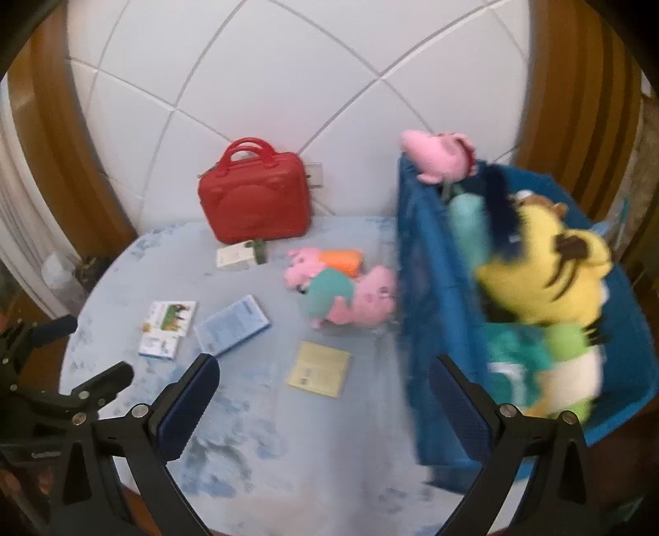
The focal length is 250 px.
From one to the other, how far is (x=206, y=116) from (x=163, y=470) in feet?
2.628

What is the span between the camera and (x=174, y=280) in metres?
0.667

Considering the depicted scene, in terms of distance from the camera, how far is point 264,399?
1.464ft

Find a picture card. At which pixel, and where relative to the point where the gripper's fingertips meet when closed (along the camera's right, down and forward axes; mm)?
[169,322], offset (-396, 73, 431)

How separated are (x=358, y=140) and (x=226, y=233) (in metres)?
0.450

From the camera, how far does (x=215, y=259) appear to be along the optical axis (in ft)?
2.298

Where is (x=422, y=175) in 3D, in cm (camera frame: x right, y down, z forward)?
(14.7, -15.5, 33.8)

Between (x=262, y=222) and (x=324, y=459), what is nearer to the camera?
(x=324, y=459)

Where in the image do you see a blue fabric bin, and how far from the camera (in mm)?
[428,289], 281 mm

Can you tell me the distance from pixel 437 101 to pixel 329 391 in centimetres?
73.7

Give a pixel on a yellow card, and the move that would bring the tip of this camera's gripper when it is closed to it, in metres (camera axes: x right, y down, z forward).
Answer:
(321,363), offset (-0.005, 0.128, 0.351)

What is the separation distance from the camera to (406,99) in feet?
1.687

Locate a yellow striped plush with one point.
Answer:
(548, 272)

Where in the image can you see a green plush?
(564, 346)

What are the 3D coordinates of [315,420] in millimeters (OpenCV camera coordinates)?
(-15, 257, 415)

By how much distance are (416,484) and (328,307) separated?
14.95 inches

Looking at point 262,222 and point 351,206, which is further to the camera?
point 351,206

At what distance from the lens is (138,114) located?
1.746ft

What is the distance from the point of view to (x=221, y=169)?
57.2 centimetres

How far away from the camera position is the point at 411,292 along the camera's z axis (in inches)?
15.04

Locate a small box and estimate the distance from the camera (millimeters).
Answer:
[239, 256], 646 millimeters

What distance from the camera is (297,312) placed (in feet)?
1.877

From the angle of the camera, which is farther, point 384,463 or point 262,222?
point 262,222
